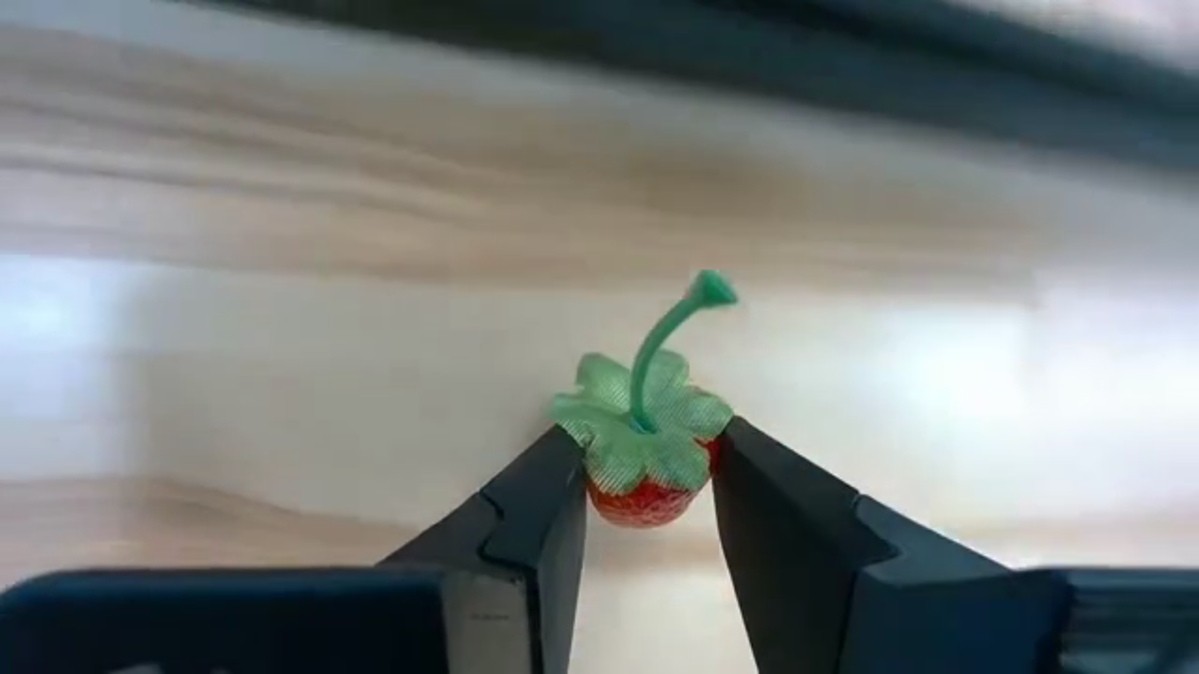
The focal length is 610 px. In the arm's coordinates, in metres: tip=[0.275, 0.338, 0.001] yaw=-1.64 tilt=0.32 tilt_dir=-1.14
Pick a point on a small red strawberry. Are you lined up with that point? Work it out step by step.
Small red strawberry: pixel (645, 474)
Where the gripper would land: (660, 449)
Error right in the picture ≈ -0.005 m
Error up in the picture ≈ -0.001 m
Picture right, in the arm's axes = (cos(yaw), sin(yaw)) = (cos(-1.64), sin(-1.64)) = (-0.069, -0.998)
Picture up, in the arm's axes = (-sin(yaw), cos(yaw)) = (0.998, -0.069)
Move = error right × picture right + error up × picture up = -0.005 × (-0.069, -0.998) + (-0.001) × (0.998, -0.069) = (-0.001, 0.005) m
Target = tip + move = (0.275, 0.338) + (-0.001, 0.005) = (0.274, 0.343) m
Distance to move = √((-0.001)² + 0.005²) = 0.005 m
Lined up (within 0.02 m)? 0.005 < 0.02, so yes
